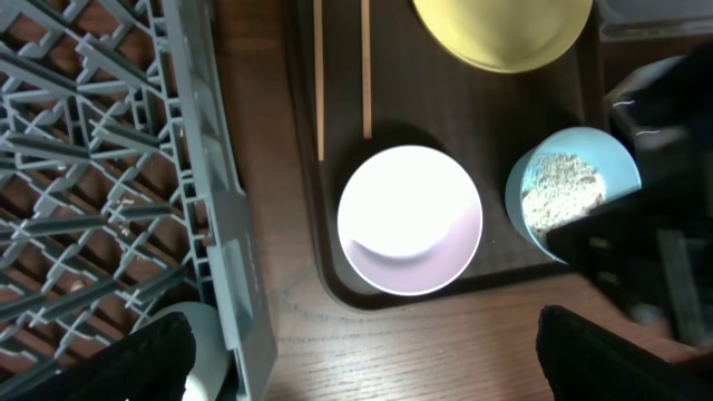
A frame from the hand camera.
**Question:** Estimate the distance between the camera and the point at (411,300).
**Answer:** Approx. 34.0 cm

**Question:** In terms of distance to the camera, which is greater: the point at (178,51) or the point at (449,26)?
**Answer:** The point at (449,26)

**Question:** does the point at (417,76) sit further than 50 cm away from the lens
(yes/no)
**Answer:** No

**Question:** Compute the depth of the point at (452,65) in camera coordinates.
**Answer:** Approx. 34.5 cm

**Question:** In the actual world, the point at (389,69) is how far from the point at (417,76)?
**Answer:** Approx. 2.7 cm

**Question:** In this picture, how far from the camera is the point at (284,379)?
**Answer:** Approx. 32.7 cm

